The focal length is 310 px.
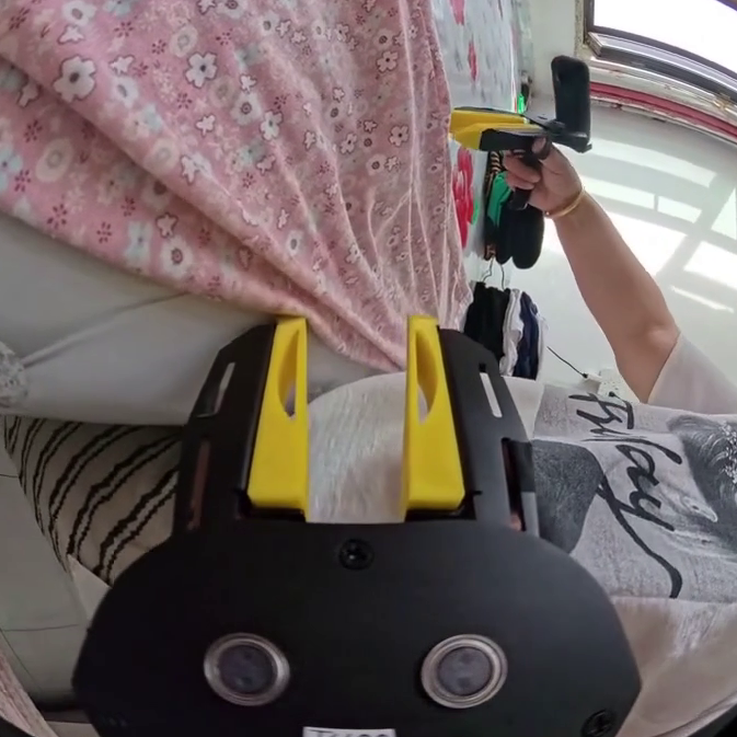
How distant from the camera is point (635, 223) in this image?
1372 mm

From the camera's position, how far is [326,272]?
0.663 feet

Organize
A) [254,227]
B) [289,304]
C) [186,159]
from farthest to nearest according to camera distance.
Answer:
1. [289,304]
2. [254,227]
3. [186,159]

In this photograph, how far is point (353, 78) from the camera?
0.472 feet

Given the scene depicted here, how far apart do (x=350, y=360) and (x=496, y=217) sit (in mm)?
792

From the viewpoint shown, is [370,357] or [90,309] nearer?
[90,309]

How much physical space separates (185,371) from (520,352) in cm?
87.6

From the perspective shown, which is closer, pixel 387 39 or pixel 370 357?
pixel 387 39

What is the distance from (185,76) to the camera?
2.73 inches

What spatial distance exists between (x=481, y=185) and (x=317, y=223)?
2.374ft

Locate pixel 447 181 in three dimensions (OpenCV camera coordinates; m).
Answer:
(0.103, -0.234, 0.335)

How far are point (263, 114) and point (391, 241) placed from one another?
18.8cm

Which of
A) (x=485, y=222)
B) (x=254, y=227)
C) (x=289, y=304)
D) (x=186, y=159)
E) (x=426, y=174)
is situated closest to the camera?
(x=186, y=159)

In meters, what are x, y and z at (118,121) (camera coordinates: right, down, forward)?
(-0.078, -0.071, 0.054)

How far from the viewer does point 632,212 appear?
54.18 inches

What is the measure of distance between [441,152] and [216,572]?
0.384m

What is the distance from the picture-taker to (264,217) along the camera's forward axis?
5.41 inches

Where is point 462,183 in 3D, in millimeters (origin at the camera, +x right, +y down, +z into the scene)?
(190, -357, 515)

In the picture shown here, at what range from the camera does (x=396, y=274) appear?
12.74 inches

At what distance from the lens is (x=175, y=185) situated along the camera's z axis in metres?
0.083

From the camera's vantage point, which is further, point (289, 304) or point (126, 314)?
point (289, 304)

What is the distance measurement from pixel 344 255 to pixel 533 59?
2.733 m

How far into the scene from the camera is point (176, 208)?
0.095m
